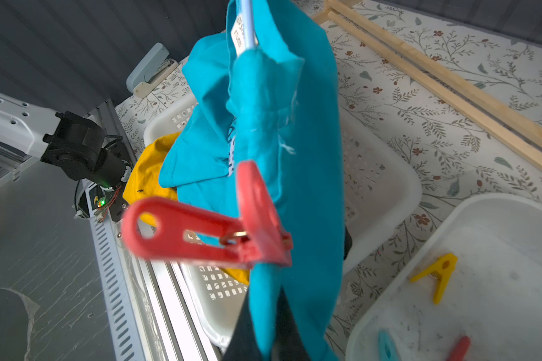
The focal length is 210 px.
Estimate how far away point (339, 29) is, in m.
0.53
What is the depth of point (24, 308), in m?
0.37
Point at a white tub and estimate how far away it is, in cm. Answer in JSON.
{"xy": [513, 239], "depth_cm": 24.1}
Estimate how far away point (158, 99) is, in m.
0.57
